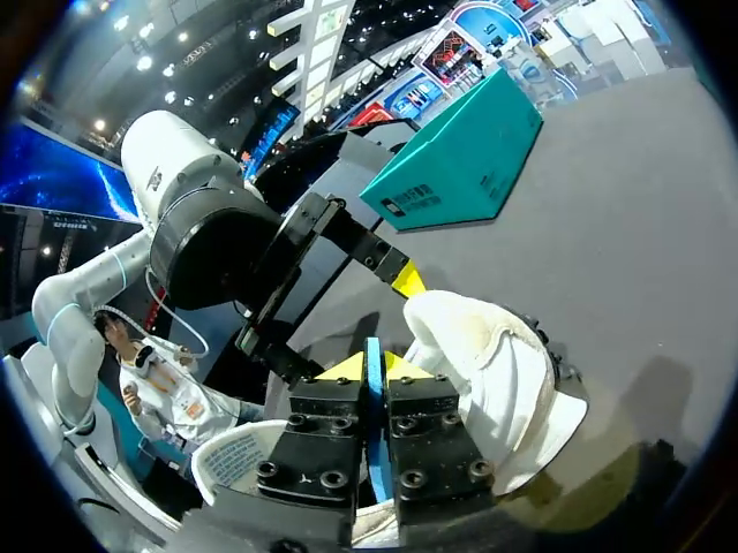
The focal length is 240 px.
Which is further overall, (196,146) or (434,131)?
(434,131)

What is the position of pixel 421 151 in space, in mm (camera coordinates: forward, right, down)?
(296, 62, -151)

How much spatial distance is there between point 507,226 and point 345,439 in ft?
0.979

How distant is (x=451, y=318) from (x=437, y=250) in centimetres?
31.3

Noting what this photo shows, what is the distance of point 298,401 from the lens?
2.76 inches

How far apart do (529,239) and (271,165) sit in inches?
103.00

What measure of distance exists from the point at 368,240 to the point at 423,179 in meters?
0.244

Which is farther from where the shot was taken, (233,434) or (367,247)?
(367,247)

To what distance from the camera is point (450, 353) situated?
0.310ft

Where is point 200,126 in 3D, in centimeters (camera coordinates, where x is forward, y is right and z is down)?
(412.9, -426.4, -341.0)

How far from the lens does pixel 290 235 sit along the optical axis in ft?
0.482

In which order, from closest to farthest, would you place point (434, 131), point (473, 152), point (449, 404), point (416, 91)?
1. point (449, 404)
2. point (473, 152)
3. point (434, 131)
4. point (416, 91)

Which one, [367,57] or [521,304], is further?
[367,57]

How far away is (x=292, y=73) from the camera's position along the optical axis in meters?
4.990

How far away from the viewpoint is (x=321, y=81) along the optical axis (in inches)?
223.49

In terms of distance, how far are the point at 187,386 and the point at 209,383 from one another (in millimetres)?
1779

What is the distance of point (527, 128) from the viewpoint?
329mm

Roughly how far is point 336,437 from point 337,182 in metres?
2.615

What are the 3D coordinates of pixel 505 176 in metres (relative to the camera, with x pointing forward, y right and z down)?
(0.312, 0.196, -0.132)

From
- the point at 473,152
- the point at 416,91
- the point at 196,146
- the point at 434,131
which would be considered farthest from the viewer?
the point at 416,91

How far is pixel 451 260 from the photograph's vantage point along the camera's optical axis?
0.339 m

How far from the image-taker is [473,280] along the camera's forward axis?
27.0cm

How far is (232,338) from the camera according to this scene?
2186mm
